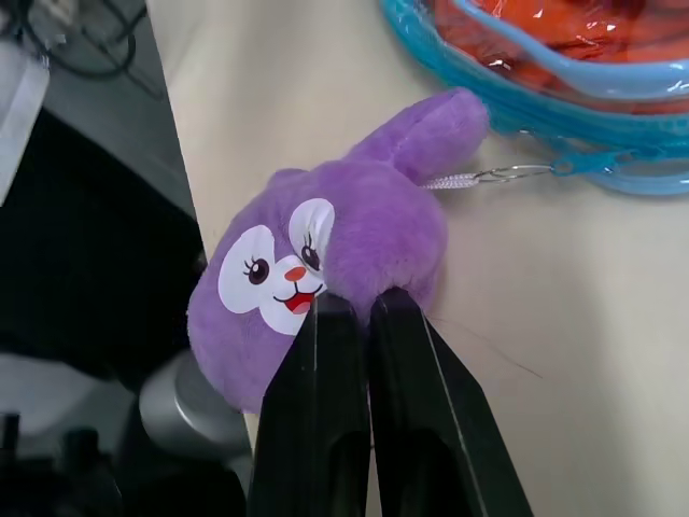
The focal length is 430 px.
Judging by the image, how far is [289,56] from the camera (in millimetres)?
235

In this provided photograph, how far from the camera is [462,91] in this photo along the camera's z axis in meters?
0.129

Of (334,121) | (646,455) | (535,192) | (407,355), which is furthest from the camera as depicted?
(334,121)

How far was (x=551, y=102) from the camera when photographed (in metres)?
0.125

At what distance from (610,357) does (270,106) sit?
0.622ft

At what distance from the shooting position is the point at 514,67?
13.2 cm

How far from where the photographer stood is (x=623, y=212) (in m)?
0.111

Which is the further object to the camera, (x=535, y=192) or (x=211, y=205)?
(x=211, y=205)

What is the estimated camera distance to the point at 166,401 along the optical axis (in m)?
0.320

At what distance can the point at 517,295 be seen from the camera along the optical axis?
0.381ft

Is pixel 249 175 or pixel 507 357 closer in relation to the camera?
pixel 507 357

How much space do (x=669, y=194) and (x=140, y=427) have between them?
0.366m

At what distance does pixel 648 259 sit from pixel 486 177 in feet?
0.157

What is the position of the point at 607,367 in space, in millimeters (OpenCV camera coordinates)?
(64, 26, 100)

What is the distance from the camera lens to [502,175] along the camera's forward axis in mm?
129

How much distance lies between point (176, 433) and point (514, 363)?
286 mm

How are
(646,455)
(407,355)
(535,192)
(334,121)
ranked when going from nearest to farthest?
(407,355)
(646,455)
(535,192)
(334,121)

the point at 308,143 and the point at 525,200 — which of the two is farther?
the point at 308,143

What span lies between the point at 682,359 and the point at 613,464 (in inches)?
1.10

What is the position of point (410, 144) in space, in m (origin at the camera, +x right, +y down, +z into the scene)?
(0.022, -0.033, 0.126)

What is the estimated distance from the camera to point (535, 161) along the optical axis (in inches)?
5.00

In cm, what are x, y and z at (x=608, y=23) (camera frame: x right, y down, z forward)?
(7.7, -6.7, 12.0)

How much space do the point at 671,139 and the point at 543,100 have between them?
3.5 cm
